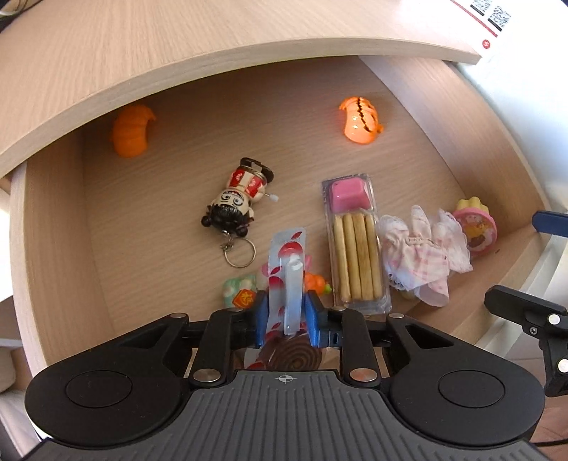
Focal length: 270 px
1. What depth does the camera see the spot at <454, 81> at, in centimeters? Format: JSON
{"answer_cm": 22.1}
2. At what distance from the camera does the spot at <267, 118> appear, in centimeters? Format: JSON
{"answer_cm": 25.3}
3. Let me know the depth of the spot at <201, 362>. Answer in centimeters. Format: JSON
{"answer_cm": 6.4}
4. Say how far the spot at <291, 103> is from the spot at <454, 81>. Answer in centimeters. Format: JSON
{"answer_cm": 19.7}
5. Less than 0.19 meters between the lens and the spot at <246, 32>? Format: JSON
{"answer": true}
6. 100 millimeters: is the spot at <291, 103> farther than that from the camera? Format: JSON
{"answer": true}
